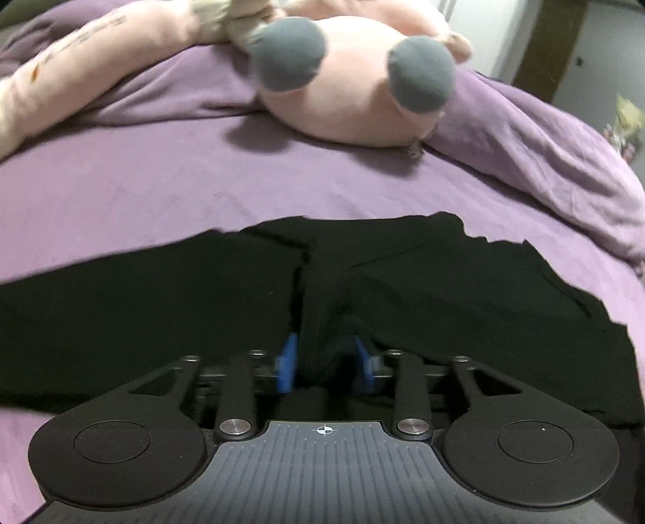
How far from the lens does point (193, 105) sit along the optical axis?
389 millimetres

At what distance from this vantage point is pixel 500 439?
4.9 cm

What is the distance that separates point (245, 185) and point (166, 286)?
0.154m

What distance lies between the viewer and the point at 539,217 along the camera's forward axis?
1.309 feet

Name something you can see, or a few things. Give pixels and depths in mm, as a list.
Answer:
- black garment [161,315]: 159 mm
- pink plush toy [355,93]: 355 mm
- purple bed cover [161,181]: 274 mm

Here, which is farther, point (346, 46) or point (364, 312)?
point (346, 46)

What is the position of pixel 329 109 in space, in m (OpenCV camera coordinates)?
(0.009, -0.211, 0.370)

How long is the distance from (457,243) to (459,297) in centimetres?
7.2

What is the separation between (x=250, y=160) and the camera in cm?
33.0

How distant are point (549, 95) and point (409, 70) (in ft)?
10.713

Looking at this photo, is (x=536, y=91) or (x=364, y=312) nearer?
(x=364, y=312)

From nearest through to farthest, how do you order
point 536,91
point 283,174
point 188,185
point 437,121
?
1. point 188,185
2. point 283,174
3. point 437,121
4. point 536,91

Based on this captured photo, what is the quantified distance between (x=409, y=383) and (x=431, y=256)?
194 mm

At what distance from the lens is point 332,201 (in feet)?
0.999

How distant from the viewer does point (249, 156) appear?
33.7 centimetres

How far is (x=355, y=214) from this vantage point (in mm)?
297

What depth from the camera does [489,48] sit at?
1314 millimetres

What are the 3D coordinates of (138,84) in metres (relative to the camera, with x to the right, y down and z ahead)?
(-0.302, -0.293, 0.355)
